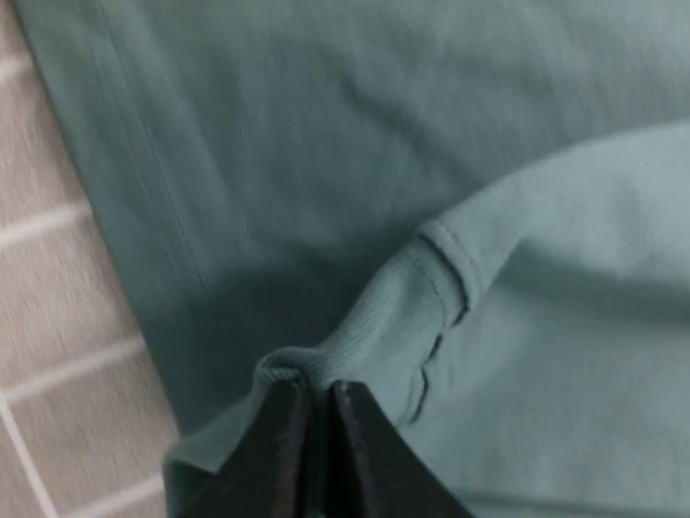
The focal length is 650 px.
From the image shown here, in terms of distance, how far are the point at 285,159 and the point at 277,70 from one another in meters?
0.023

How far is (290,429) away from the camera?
9.4 cm

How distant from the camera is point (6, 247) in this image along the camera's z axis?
0.562 feet

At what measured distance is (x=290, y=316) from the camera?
0.565 feet

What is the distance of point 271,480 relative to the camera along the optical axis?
8.1 centimetres

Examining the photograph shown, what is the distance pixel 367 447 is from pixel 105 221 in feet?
0.359

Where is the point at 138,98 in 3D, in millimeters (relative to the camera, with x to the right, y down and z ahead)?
(-54, -42, 168)

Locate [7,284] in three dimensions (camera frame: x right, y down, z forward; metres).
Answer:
(-0.092, 0.007, 0.172)

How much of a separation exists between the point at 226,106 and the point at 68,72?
1.65 inches

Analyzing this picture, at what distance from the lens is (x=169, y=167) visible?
0.169 meters

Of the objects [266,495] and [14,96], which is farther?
[14,96]

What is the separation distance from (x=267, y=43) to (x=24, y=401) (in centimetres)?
11.8

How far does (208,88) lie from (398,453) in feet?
0.382

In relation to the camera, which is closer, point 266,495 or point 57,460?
point 266,495

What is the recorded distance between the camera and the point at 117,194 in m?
0.169

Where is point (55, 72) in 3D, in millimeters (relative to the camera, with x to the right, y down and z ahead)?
(-76, -49, 167)

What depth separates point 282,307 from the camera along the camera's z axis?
0.172 meters

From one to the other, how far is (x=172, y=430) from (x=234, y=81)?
100mm

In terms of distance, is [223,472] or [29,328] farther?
[29,328]

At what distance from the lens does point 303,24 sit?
17.2 centimetres

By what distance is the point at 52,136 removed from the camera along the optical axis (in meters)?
0.172
